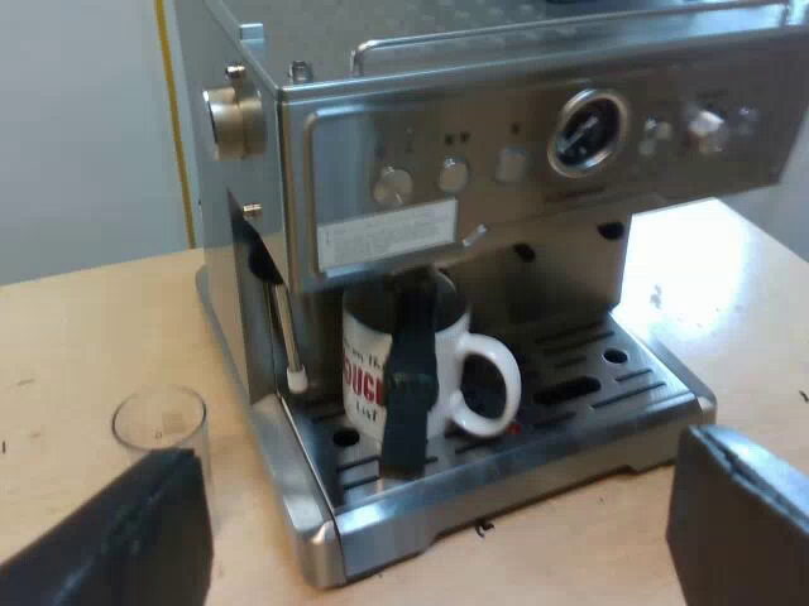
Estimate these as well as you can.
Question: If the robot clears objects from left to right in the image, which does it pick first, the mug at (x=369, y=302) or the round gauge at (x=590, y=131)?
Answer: the mug

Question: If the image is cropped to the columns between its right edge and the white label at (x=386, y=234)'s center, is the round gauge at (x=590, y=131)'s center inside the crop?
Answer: yes

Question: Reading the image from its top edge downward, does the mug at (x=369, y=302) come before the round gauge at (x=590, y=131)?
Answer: no

